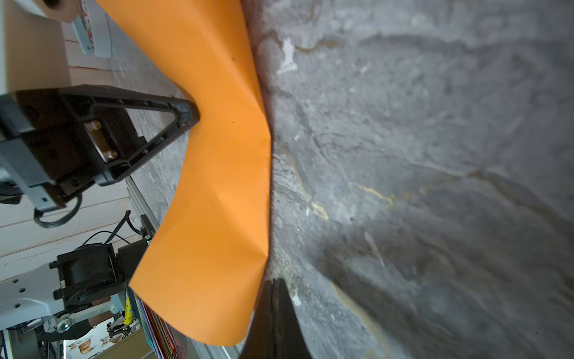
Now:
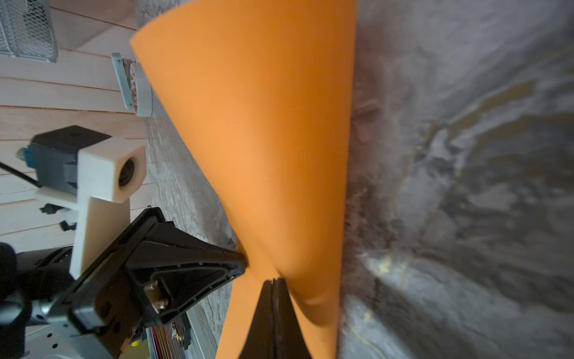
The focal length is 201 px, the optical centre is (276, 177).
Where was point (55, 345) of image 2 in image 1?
[19, 291]
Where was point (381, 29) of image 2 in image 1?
out of view
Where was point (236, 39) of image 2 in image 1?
out of view
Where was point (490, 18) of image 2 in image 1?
out of view
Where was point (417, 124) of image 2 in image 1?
out of view
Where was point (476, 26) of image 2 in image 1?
out of view
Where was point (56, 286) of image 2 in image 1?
out of view
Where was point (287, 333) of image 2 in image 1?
on the gripper
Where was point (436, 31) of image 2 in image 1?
out of view
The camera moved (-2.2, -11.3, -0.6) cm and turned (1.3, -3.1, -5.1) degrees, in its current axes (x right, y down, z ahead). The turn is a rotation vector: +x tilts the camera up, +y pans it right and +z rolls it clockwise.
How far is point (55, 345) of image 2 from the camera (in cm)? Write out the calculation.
In image 1: (19, 291)
Lens distortion: small, but non-square pixels can throw off triangulation
Estimated depth ≈ 29.9 cm
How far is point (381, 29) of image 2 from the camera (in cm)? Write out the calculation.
In image 1: out of view, so can't triangulate
Estimated depth ≈ 6.9 cm
